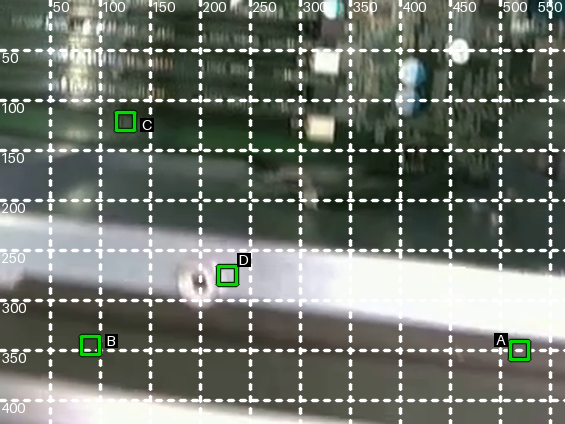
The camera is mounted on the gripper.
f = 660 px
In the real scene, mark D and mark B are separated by 1.7 cm, point to point.
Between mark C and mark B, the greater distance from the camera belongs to mark C.
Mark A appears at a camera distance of 7.1 cm.
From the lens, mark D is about 7.3 cm away.
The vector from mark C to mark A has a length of 17.5 cm.
